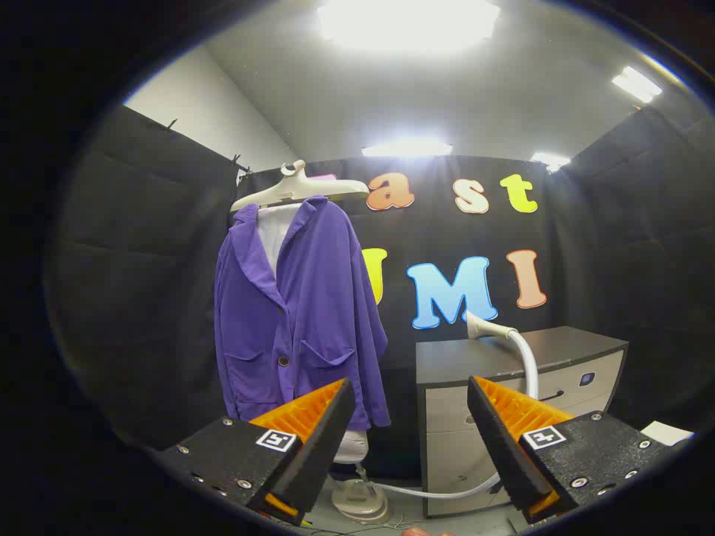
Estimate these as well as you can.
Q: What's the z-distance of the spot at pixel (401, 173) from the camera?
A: 112cm.
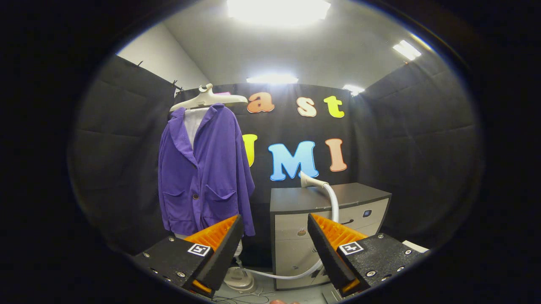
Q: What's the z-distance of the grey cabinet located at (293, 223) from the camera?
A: 40cm.
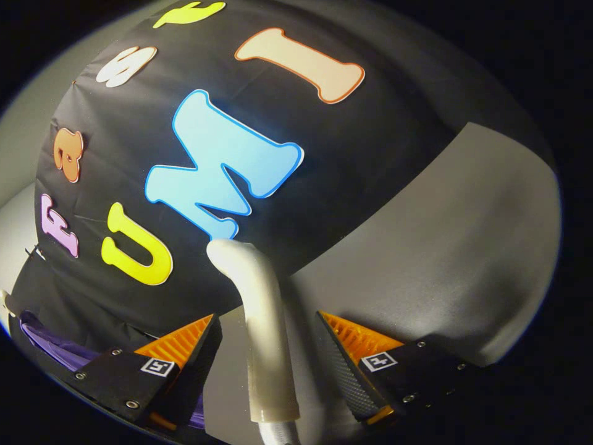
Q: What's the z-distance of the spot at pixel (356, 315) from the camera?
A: 15cm.
